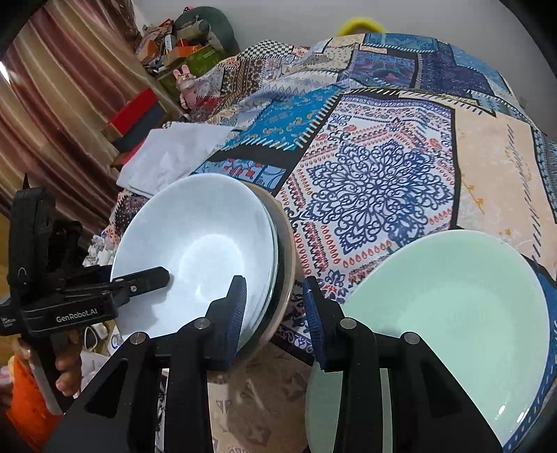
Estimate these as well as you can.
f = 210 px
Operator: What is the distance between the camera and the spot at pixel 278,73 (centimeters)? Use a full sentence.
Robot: The range from the camera to the spot at pixel 278,73 is 65.3 cm.
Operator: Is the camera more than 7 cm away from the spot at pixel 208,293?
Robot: Yes.
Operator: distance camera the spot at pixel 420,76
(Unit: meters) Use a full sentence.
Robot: The distance between the lens and the spot at pixel 420,76 is 0.335 m.
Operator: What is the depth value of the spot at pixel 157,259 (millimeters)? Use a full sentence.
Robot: From the viewpoint of this photo, the spot at pixel 157,259 is 170 mm away.
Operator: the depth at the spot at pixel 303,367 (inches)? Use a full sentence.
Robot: The distance from the camera to the spot at pixel 303,367 is 4.9 in.
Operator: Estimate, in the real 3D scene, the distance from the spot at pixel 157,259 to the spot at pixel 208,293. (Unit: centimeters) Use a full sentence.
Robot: Between the spot at pixel 157,259 and the spot at pixel 208,293, the distance is 5.7 cm.
